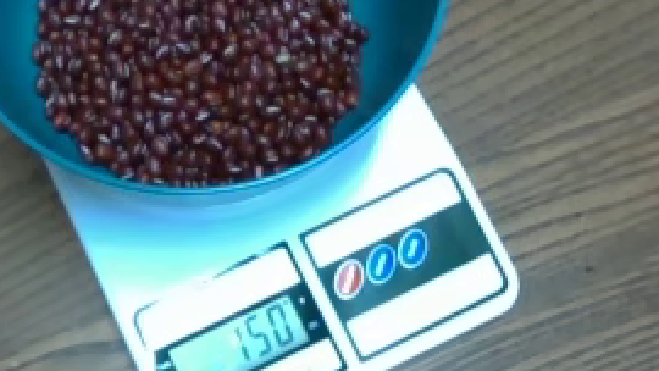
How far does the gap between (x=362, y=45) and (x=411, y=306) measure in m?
0.10

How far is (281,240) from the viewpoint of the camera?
317 millimetres

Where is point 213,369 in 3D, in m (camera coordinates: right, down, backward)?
(-0.045, 0.072, -0.302)

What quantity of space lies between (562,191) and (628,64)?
69 mm

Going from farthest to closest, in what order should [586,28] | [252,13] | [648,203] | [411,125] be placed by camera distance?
[586,28] > [648,203] > [411,125] > [252,13]

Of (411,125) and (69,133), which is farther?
(411,125)

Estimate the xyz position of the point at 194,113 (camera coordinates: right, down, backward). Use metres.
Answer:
(-0.050, -0.026, -0.290)

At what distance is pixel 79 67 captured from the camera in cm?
29.7

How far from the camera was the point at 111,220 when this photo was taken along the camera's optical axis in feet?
1.02

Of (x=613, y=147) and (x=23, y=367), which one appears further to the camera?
(x=613, y=147)

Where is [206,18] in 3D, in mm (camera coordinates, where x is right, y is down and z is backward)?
(-48, -64, -307)

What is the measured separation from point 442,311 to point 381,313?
24mm

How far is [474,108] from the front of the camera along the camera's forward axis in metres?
0.37

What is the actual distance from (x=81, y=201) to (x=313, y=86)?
0.338 ft

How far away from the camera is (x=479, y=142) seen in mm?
364

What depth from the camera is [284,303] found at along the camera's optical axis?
0.31 metres

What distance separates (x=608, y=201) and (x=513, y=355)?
0.08 m

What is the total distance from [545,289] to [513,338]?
0.03m

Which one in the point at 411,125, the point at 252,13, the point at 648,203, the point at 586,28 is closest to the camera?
the point at 252,13

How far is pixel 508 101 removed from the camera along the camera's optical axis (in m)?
0.37

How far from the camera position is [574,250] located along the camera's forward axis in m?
0.35

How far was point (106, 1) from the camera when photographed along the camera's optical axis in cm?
30.9

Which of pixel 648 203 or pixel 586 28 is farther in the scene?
pixel 586 28
